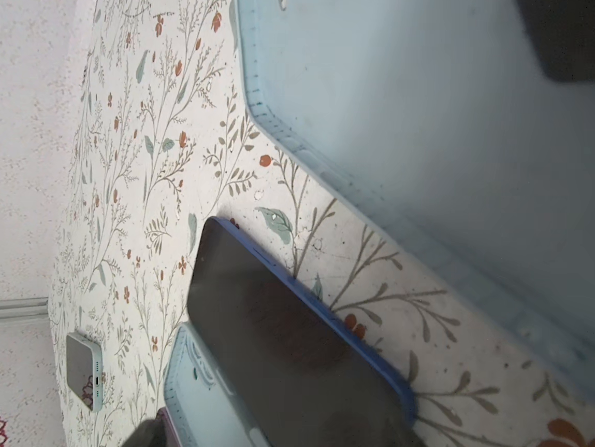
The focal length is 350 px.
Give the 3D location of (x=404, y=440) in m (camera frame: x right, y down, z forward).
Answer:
(0.027, 0.051, 0.088)

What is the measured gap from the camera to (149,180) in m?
0.304

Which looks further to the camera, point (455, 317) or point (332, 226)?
point (332, 226)

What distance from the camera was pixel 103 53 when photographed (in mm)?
419

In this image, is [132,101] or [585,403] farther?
[132,101]

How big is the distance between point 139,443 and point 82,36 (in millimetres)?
575

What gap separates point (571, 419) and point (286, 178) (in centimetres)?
13.1

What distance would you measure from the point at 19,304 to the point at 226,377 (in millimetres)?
751

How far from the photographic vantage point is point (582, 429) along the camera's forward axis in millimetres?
92

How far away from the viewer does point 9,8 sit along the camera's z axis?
1.456 ft

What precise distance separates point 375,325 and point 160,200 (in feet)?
0.711

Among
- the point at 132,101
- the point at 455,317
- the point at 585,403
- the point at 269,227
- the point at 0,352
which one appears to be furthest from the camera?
the point at 0,352

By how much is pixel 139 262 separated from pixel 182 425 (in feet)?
0.473

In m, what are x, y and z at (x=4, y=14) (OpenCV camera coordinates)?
(-0.388, -0.258, 0.443)

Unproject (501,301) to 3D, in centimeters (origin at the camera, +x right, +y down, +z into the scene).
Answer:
(5.9, 2.2, 10.6)

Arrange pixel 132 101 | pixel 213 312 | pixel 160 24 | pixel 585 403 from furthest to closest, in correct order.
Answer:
pixel 132 101
pixel 160 24
pixel 213 312
pixel 585 403

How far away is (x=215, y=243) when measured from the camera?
8.07 inches

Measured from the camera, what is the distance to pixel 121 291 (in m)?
0.353

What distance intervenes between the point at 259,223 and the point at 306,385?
0.265 feet

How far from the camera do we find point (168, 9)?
11.23 inches

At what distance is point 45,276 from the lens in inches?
27.76

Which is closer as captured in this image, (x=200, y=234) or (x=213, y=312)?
(x=213, y=312)

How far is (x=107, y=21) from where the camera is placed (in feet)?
1.336
